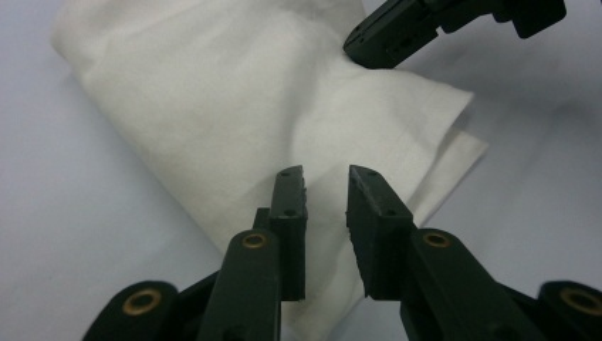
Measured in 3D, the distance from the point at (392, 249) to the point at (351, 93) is 3.8 inches.
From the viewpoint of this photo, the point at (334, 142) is 5.2 inches away.
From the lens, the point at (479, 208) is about 5.9 inches away.
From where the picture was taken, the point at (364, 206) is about 3.3 inches away.
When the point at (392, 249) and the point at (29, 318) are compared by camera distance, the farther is the point at (29, 318).
